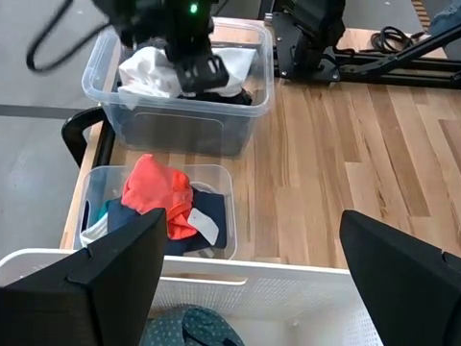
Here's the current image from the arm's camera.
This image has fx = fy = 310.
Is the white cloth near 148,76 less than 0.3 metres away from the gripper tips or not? No
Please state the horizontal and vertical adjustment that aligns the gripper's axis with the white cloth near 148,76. 0.121 metres to the left and 0.038 metres up
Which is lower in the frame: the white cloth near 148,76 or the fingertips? The fingertips
